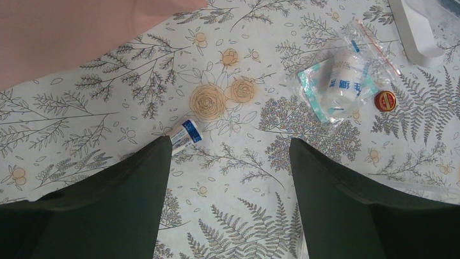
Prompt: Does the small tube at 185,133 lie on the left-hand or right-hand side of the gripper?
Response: left

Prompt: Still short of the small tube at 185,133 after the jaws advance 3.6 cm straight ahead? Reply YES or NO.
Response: YES

